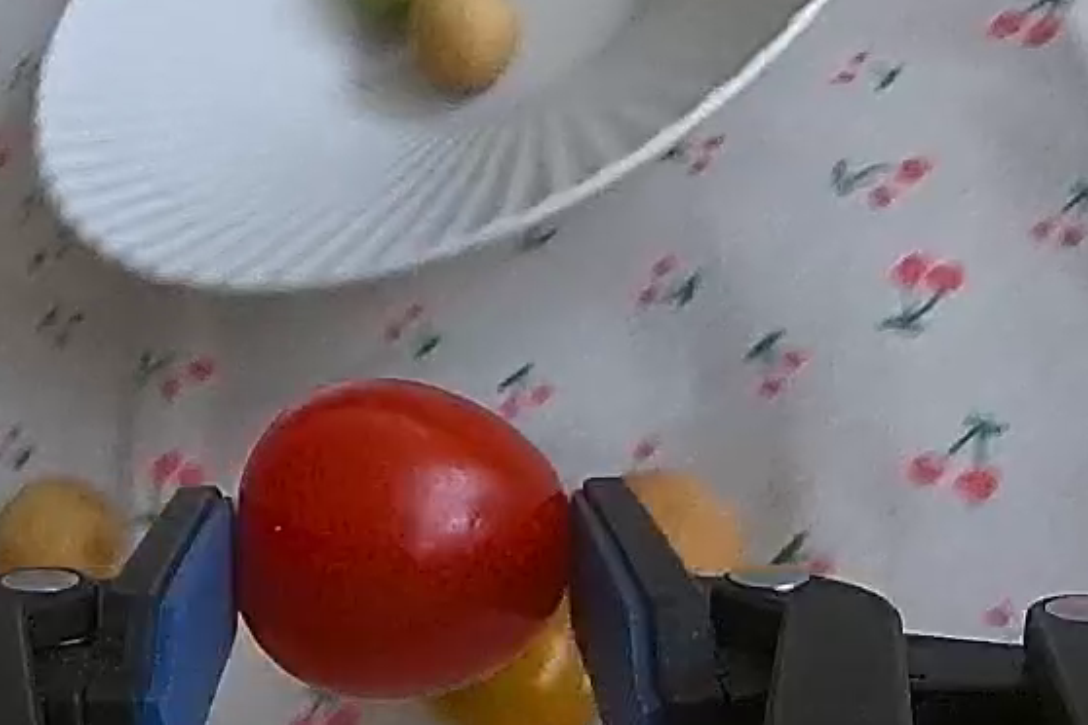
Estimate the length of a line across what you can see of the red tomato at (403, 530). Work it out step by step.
Physical size ≈ 3.2 cm
Edges: (403, 381), (403, 700)
Apparent size = 700 - 381 = 319 px
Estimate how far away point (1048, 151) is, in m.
0.252
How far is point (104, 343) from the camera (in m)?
0.336
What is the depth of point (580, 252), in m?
0.292
